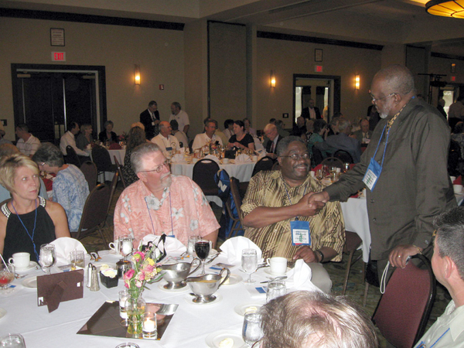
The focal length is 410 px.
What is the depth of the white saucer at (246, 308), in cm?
163.6
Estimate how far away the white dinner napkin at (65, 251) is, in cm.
223.2
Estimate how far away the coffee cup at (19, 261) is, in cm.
209.2
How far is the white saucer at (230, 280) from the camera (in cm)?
192.2
